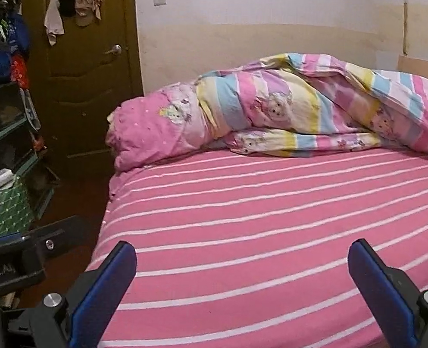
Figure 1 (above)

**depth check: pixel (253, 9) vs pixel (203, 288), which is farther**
Pixel (253, 9)

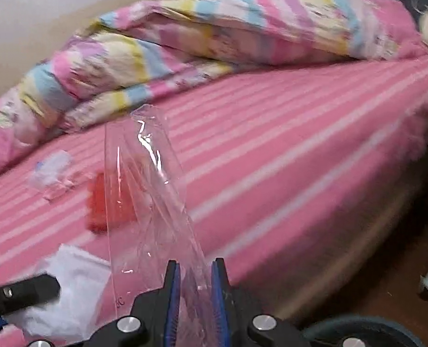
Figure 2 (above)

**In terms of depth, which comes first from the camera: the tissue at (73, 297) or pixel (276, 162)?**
The tissue at (73, 297)

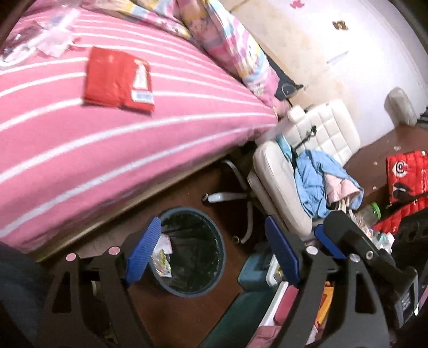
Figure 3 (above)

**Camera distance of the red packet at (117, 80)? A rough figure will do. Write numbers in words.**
Twenty-one centimetres

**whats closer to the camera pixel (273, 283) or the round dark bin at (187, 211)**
The round dark bin at (187, 211)

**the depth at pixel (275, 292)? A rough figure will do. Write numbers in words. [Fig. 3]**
Sixty-three centimetres

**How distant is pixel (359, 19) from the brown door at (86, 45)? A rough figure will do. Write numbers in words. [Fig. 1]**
Two hundred twenty-four centimetres

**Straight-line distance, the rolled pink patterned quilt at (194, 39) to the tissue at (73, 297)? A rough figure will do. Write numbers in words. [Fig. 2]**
Eighty-six centimetres

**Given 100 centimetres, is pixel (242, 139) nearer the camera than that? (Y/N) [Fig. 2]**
Y

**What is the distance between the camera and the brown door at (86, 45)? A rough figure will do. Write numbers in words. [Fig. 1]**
One hundred fifty-eight centimetres

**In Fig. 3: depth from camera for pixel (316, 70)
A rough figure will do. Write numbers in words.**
One hundred sixteen centimetres

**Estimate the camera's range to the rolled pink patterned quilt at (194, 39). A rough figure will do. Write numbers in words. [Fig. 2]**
Eighty-five centimetres

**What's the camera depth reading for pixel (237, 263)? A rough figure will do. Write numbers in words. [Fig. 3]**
Ninety-two centimetres

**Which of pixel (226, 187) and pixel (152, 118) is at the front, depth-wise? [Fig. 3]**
Pixel (152, 118)

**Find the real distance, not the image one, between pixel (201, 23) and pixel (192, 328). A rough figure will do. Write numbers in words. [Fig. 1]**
One hundred eighty-seven centimetres

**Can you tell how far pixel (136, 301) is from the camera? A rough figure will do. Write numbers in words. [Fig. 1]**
Forty-one centimetres

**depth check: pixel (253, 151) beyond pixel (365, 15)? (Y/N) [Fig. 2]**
N

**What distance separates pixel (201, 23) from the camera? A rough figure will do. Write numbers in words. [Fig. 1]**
One hundred seventy centimetres

